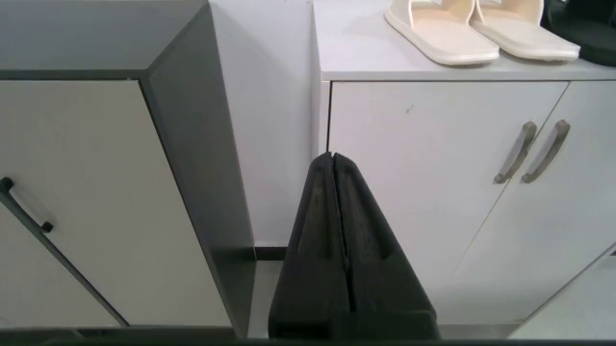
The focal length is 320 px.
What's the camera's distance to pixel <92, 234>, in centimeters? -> About 54.8 centimeters.
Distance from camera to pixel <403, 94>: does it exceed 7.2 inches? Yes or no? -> Yes.
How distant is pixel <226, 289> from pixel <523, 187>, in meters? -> 0.615 meters or so.
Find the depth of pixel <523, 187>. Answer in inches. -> Maybe 19.0 inches.
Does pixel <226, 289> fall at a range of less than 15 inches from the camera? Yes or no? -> No.
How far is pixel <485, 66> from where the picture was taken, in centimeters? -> It's 36.5 centimeters away.
